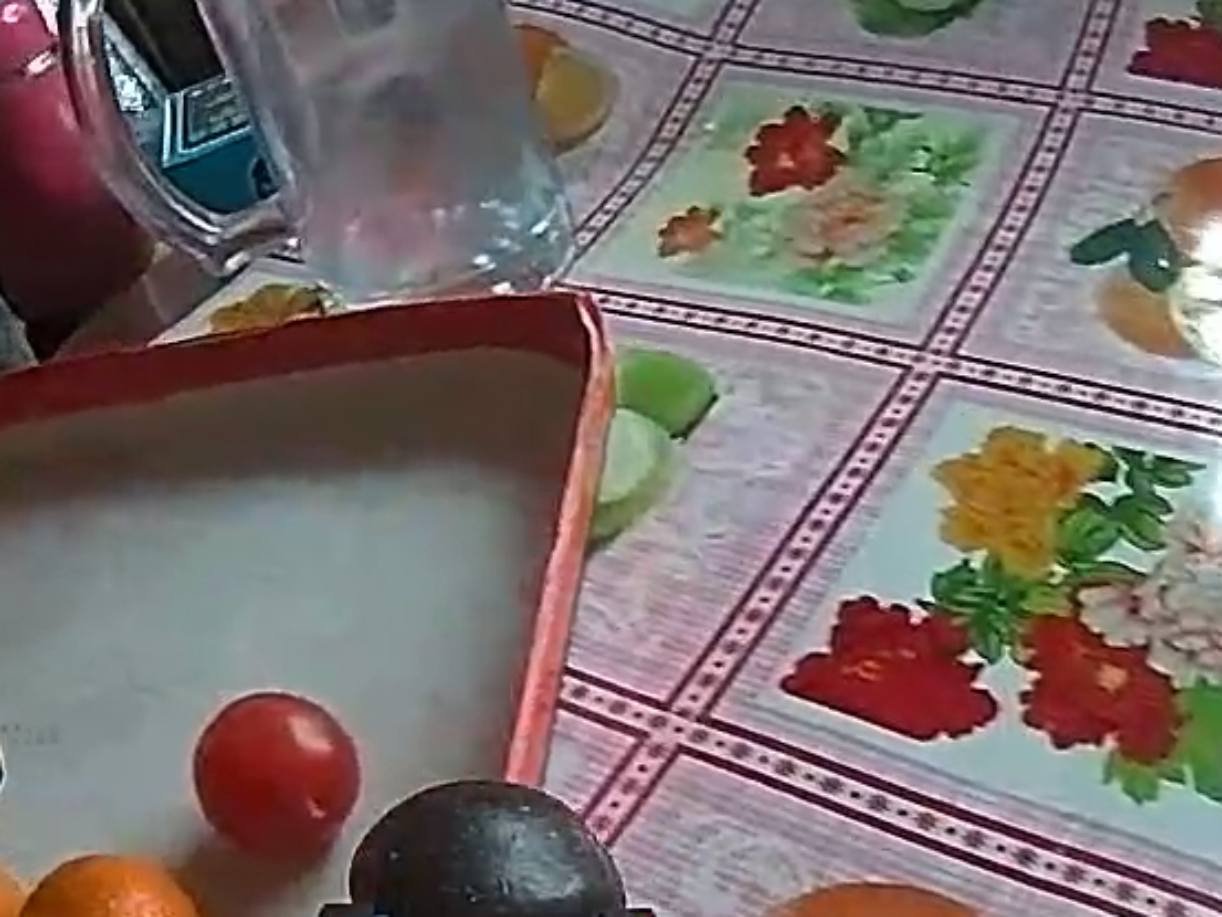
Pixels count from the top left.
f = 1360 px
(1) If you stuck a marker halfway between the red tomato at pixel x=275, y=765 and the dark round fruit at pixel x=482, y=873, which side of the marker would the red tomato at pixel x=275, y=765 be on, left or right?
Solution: left
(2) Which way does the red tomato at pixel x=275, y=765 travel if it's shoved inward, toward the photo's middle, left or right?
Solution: right
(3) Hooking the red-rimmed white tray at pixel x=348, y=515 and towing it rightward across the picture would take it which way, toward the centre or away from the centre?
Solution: toward the centre
